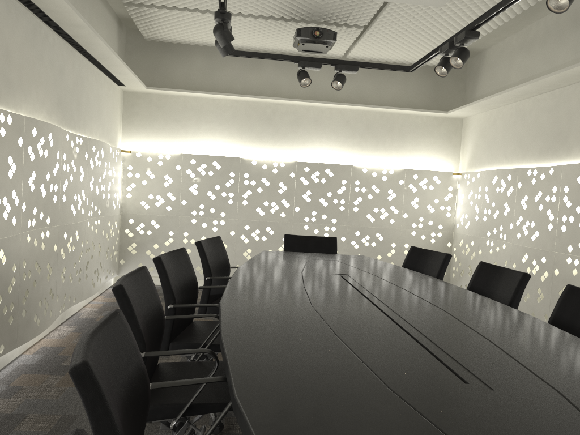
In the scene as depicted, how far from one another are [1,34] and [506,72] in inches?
164

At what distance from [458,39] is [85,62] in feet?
9.17

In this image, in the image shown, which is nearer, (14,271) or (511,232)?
(14,271)

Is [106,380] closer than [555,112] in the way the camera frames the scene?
Yes

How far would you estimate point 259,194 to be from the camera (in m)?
5.30

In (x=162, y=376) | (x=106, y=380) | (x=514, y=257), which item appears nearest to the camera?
(x=106, y=380)

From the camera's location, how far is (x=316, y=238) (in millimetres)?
3911

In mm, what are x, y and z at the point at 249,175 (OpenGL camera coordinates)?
(-426, 444, -5284)

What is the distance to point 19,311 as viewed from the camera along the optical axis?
2.84m

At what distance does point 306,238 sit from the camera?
3901 mm

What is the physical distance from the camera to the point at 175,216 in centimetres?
522

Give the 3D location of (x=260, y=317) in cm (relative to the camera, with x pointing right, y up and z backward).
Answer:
(-10, -33, -168)

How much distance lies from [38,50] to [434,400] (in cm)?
304

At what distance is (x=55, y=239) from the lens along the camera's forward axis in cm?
336

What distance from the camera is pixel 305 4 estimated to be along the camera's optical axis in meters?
3.76

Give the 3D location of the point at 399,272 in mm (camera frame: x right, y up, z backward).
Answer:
(638, -318, -2924)

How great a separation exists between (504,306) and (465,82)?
4101mm

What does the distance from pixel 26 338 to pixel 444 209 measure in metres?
4.22

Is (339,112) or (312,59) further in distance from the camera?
(339,112)

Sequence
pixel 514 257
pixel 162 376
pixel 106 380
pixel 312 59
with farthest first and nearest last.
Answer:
pixel 514 257, pixel 312 59, pixel 162 376, pixel 106 380

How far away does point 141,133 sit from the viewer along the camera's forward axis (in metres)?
5.28

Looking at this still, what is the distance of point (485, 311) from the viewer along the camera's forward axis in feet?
6.53

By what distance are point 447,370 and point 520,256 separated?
10.8 feet
